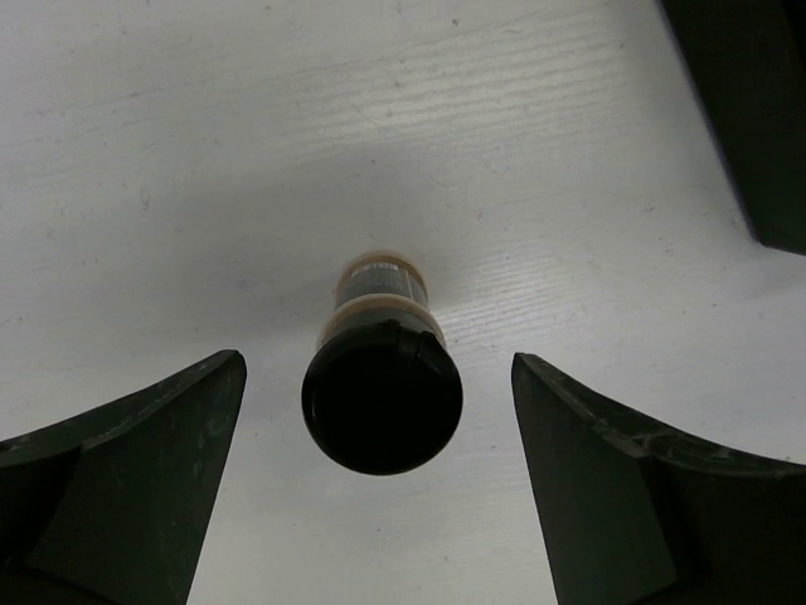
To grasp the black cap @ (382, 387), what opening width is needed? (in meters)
Approx. 0.041 meters.

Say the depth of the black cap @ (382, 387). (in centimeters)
Approx. 12.3 centimeters.

